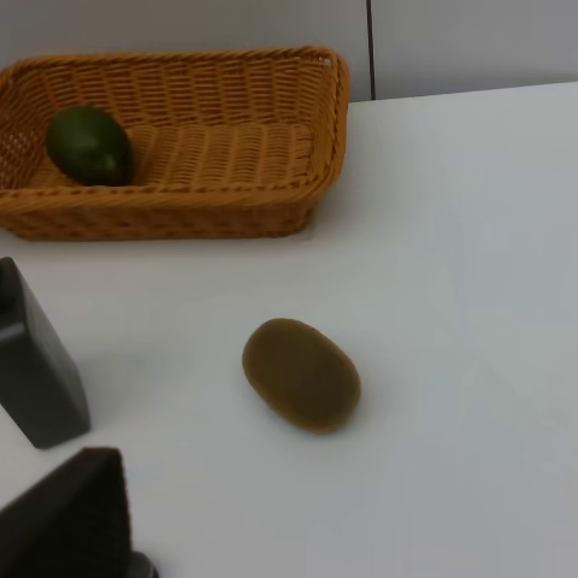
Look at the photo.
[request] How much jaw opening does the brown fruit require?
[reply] 5.4 cm
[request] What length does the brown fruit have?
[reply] 8.2 cm
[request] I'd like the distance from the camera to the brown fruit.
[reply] 42.5 cm
